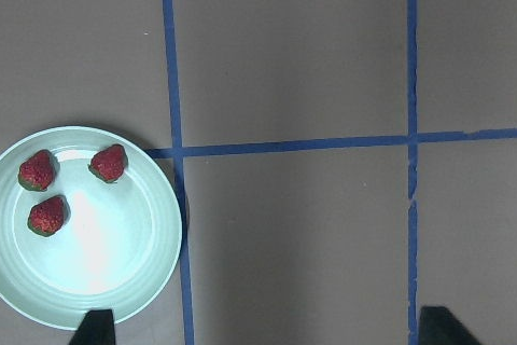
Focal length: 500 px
Prompt: is it lined up with the strawberry at <109, 163> within 5 cm or not
A. No
B. Yes
Response: A

Prompt: From where this photo was taken, how far away is the plate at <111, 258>?
A. 34.5 cm
B. 49.7 cm
Response: B

Prompt: How far must I translate sideways so my jaws align with the plate?
A. right: 13.5 cm
B. left: 13.5 cm
Response: B

